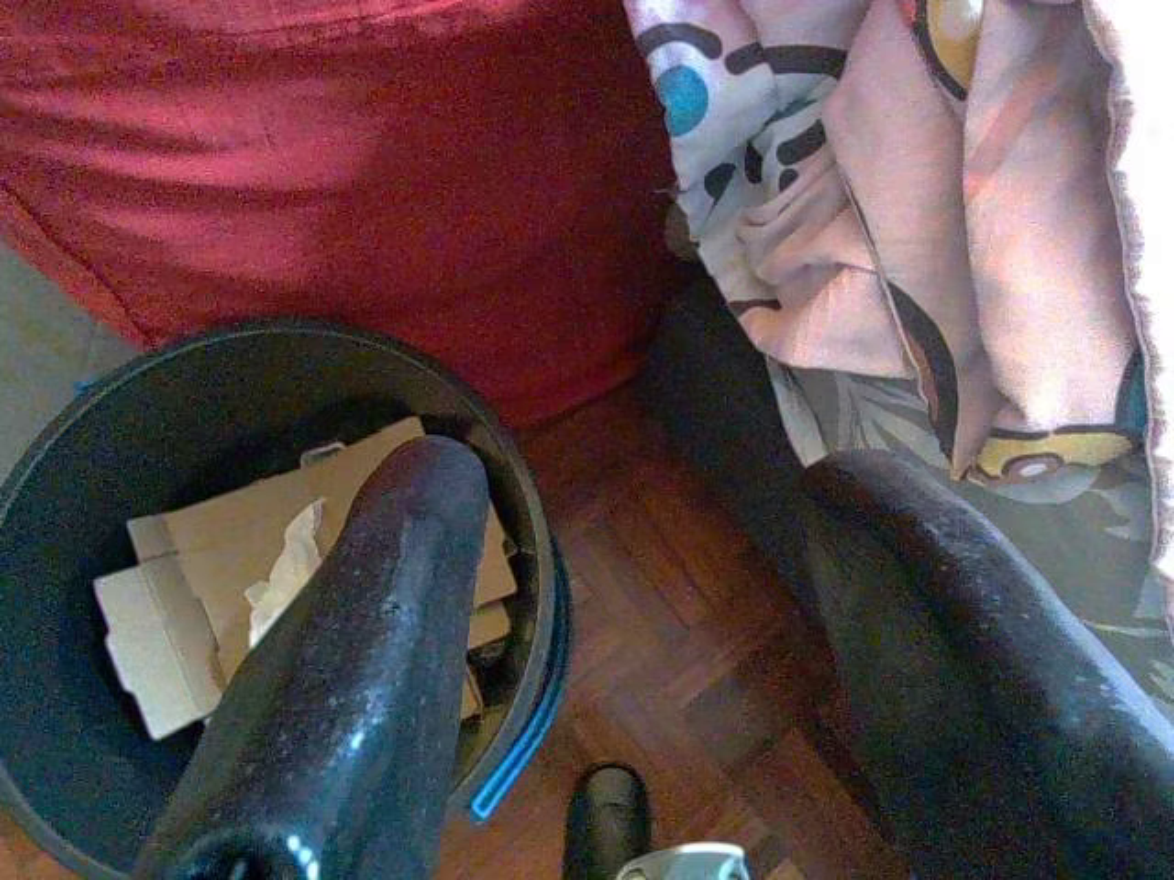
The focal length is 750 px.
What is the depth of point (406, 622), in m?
0.065
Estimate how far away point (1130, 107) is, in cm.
21.0
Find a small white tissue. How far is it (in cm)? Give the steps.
Position in the image: (299, 560)
Endpoints: (250, 628), (322, 515)
Span in the image = √((322 - 250)² + (628 - 515)²) = 134 px
True span ≈ 9.1 cm
Distance from the camera = focal length · true span / span in the image = 750 · 9.1 / 134 = 50.9 cm
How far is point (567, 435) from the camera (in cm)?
72.3
